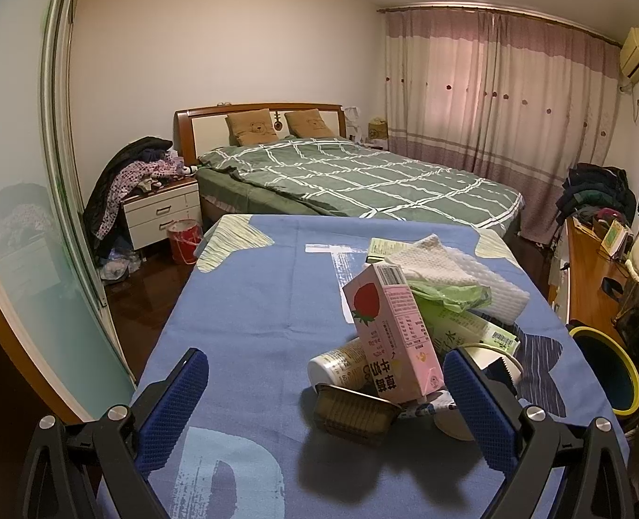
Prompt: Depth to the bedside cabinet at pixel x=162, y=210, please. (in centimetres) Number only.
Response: 182

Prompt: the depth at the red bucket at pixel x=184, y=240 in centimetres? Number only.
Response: 182

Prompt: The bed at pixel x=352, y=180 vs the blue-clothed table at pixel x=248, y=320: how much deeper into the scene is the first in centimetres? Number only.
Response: 136

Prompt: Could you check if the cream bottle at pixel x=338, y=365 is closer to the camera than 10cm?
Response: no

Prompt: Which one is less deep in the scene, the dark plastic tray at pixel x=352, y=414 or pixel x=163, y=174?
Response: dark plastic tray at pixel x=352, y=414

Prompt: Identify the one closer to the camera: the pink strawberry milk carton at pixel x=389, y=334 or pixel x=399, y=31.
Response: pink strawberry milk carton at pixel x=389, y=334

